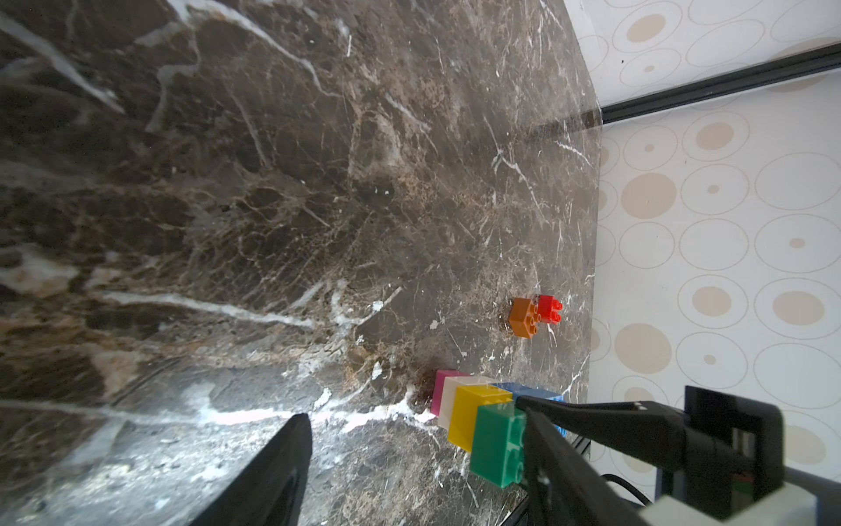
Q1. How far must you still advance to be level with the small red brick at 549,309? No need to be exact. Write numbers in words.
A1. Two hundred seventy millimetres.

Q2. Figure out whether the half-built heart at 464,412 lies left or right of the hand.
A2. Right.

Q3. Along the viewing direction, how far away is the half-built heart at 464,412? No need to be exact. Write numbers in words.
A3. One hundred eighty millimetres.

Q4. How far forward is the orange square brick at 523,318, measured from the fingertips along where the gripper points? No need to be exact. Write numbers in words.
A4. Two hundred seven millimetres.

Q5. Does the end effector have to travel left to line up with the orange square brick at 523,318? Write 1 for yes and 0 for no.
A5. 0

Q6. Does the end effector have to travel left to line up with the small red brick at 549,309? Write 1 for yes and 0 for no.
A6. 0

